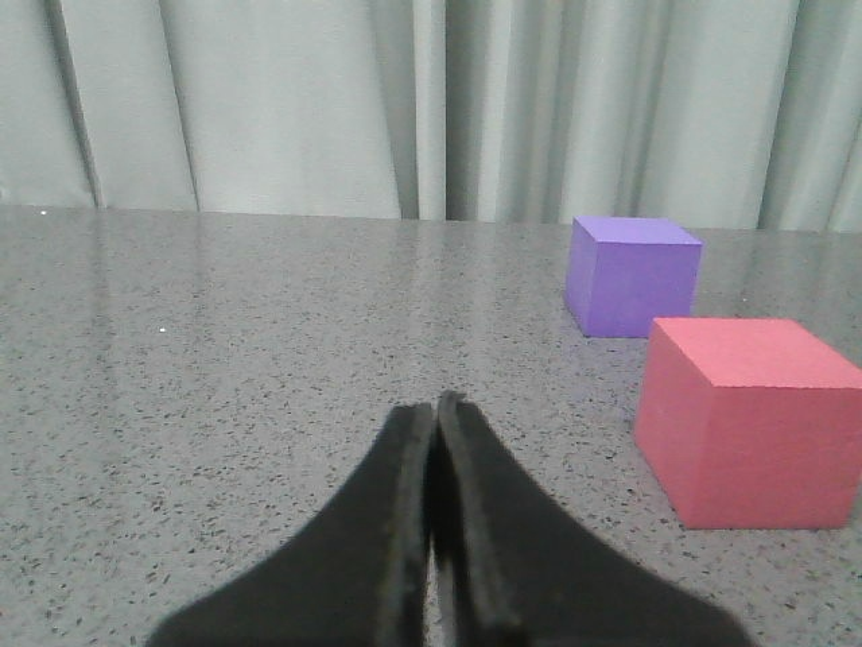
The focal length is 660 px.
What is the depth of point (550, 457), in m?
0.282
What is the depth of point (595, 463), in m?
0.279
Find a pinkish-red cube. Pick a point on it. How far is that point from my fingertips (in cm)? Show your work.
Where the fingertips would meet: pixel (429, 484), depth ≈ 11.6 cm
Pinkish-red cube: pixel (749, 423), depth ≈ 22.8 cm
Forward = object depth − fingertip depth = 22.8 − 11.6 = 11.2 cm
Right of the fingertips ≈ 10.8 cm
Down from the fingertips ≈ 1.1 cm
Total distance = √(forward² + right² + down²) = √(11.2² + 10.8² + 1.1²) = 15.6 cm
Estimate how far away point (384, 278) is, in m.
0.490
